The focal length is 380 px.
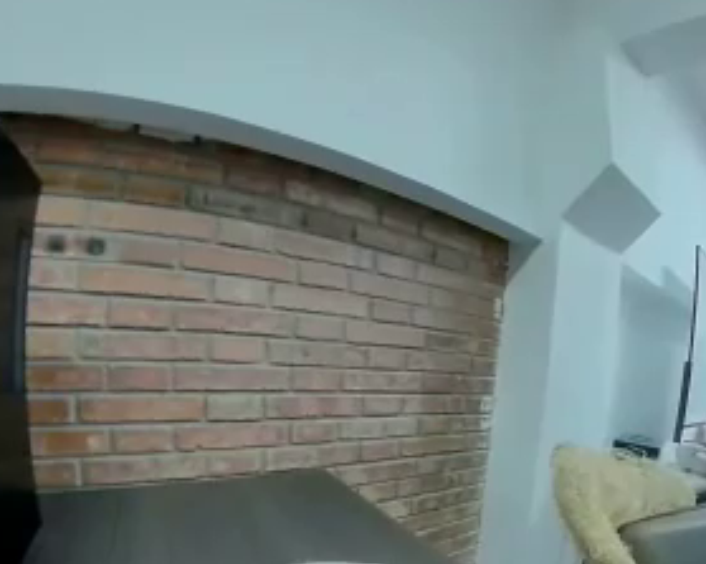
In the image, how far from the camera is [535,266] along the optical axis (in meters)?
1.09

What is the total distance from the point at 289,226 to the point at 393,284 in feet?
0.96

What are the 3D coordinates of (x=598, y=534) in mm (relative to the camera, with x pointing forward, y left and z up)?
(99, -89, -89)

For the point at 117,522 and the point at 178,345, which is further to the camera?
the point at 178,345

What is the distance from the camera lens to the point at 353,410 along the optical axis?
887mm

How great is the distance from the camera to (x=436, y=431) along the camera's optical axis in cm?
99.6

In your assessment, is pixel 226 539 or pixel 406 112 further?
pixel 406 112

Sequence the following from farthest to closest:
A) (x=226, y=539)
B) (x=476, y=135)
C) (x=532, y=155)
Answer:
(x=532, y=155)
(x=476, y=135)
(x=226, y=539)

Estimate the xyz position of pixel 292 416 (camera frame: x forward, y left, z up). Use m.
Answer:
(0.817, 0.142, -0.289)

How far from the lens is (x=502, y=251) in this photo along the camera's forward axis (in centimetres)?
119.2

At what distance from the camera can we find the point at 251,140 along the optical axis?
765mm

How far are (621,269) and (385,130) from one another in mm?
1101

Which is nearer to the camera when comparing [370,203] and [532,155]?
[370,203]

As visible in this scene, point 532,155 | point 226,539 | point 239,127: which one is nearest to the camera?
point 226,539

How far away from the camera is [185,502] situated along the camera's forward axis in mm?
588

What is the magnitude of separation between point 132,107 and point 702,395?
2.46m

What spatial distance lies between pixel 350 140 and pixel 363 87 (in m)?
0.13

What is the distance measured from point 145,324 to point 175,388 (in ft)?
0.44

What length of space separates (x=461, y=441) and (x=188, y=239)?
895 millimetres

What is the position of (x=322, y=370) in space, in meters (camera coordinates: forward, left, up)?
(0.868, 0.073, -0.199)

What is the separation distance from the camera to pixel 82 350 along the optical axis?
655 millimetres

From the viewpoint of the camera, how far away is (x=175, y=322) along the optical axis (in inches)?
29.19

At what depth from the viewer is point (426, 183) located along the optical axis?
0.89 meters
